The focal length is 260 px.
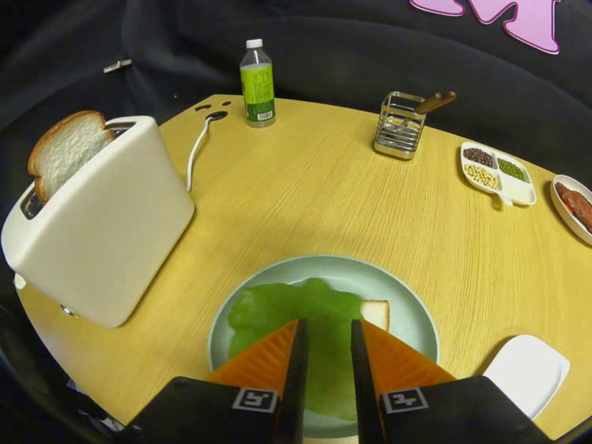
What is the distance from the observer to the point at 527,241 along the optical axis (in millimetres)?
272

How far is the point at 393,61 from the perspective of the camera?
0.45 metres

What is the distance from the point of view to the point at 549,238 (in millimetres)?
267

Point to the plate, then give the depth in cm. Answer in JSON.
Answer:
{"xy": [412, 308], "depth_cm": 21.6}

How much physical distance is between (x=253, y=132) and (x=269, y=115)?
5.3cm

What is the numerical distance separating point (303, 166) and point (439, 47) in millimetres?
440

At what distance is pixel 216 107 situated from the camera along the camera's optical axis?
0.64 meters

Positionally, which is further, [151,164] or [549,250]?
[549,250]

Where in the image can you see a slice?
(65, 152)

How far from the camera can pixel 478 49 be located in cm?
32.4

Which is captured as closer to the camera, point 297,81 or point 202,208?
point 202,208

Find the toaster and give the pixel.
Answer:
[100,221]

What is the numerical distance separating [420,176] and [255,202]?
0.27 m

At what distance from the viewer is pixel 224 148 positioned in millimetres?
474

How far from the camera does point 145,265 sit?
25.5 centimetres

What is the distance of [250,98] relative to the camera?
1.495ft

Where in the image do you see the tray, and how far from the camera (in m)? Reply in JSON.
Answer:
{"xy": [526, 372], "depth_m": 0.144}

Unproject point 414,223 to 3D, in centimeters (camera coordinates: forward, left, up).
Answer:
(31.7, -15.5, -0.3)

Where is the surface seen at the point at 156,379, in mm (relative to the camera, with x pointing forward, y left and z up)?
(193, 157, -187)

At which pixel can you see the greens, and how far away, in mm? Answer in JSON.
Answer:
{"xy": [280, 311], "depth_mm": 216}

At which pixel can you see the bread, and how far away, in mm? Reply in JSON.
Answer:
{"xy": [377, 314], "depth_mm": 216}

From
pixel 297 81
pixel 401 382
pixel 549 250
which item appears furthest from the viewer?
pixel 297 81

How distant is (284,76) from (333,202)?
0.49 meters
